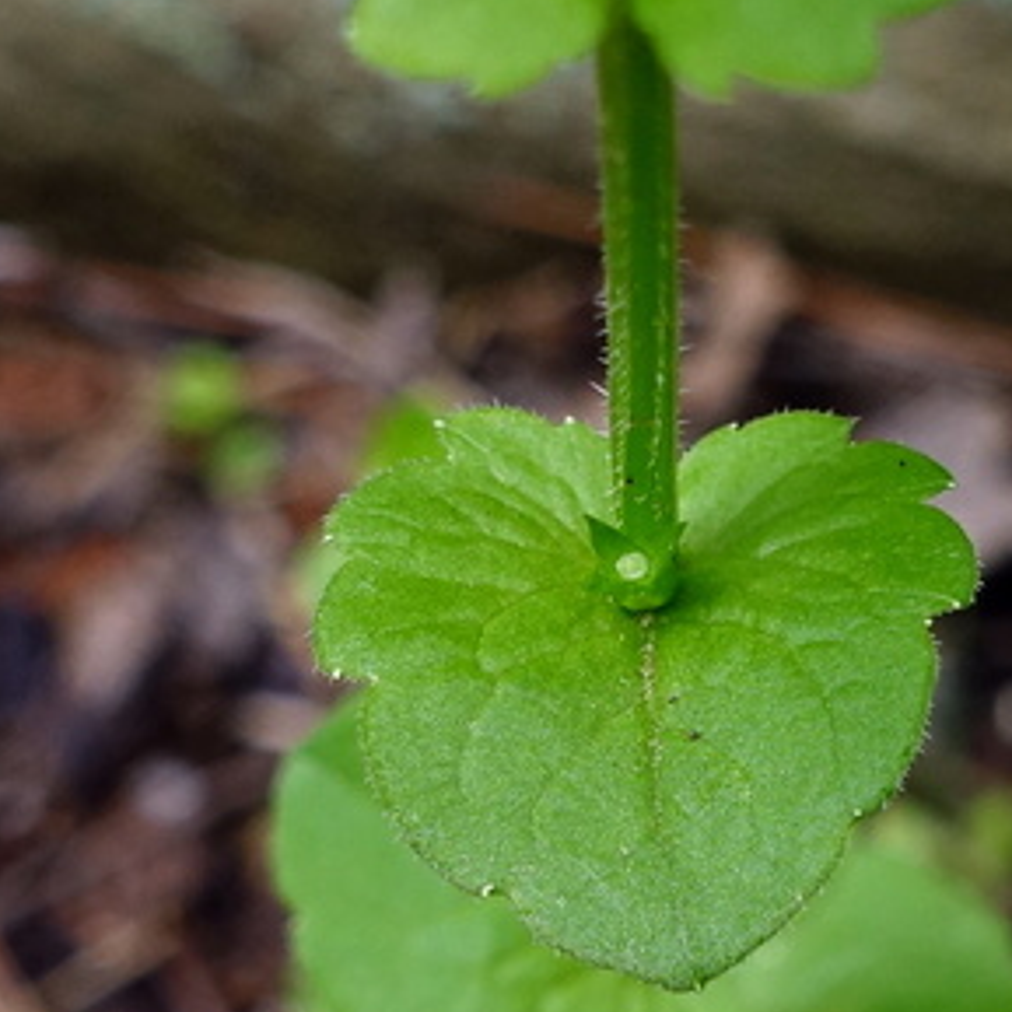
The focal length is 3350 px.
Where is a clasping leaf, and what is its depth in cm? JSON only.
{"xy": [642, 705], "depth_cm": 8.0}
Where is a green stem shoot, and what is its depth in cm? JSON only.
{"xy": [635, 127], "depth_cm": 7.9}
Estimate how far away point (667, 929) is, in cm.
7.7
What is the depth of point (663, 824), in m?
0.078
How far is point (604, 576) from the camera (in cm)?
8.1
